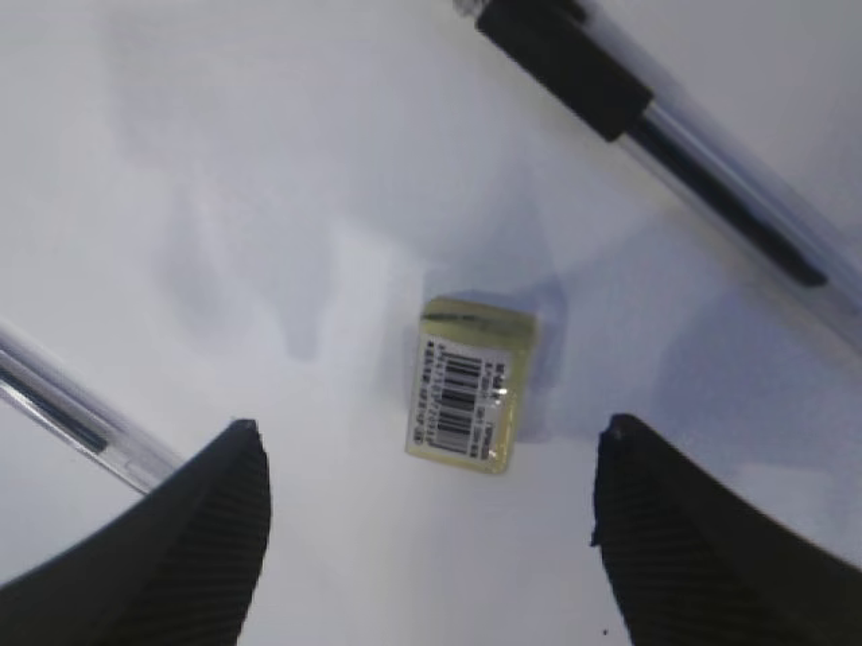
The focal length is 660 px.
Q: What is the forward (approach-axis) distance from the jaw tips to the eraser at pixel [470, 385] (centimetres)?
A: Roughly 1.1cm.
